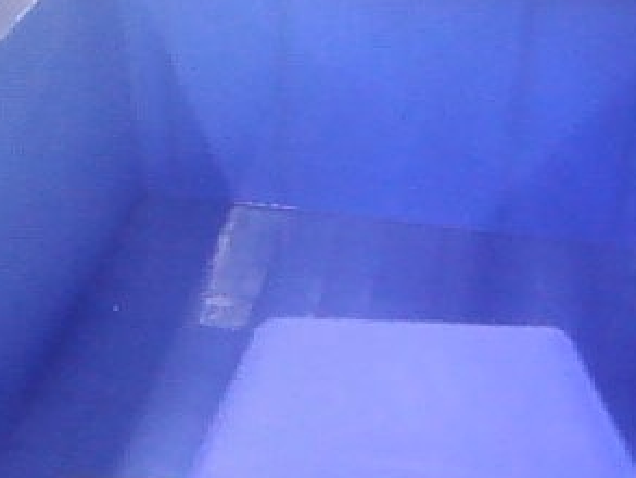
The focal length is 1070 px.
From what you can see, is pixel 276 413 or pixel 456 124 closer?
pixel 276 413

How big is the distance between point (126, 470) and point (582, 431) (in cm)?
42.3

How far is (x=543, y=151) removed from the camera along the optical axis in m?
0.61

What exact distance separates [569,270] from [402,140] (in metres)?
0.12

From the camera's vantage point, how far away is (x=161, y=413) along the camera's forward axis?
0.52m

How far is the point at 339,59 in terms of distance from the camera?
0.61 m

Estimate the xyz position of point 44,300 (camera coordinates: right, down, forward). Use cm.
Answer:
(-13.1, 3.0, 53.4)

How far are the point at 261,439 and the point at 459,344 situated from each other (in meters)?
0.03

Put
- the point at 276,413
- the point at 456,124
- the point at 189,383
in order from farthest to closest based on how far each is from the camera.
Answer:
the point at 456,124 → the point at 189,383 → the point at 276,413

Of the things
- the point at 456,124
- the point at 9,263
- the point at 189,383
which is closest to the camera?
the point at 9,263

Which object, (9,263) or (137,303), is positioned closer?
(9,263)

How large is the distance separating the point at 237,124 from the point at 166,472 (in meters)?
0.23

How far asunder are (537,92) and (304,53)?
0.13 metres

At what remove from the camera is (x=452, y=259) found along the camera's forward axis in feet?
2.03

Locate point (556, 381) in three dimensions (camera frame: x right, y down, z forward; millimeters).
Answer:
(23, 13, 100)

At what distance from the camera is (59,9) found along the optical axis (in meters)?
0.53

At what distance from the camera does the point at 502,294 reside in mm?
594

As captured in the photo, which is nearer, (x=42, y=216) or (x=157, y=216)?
(x=42, y=216)

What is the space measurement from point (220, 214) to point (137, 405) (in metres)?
0.16

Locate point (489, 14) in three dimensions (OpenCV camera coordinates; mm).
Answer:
(93, -122, 578)

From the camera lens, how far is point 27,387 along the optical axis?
0.52 metres

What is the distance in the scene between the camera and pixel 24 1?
0.51m

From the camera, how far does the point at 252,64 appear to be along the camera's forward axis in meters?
0.62
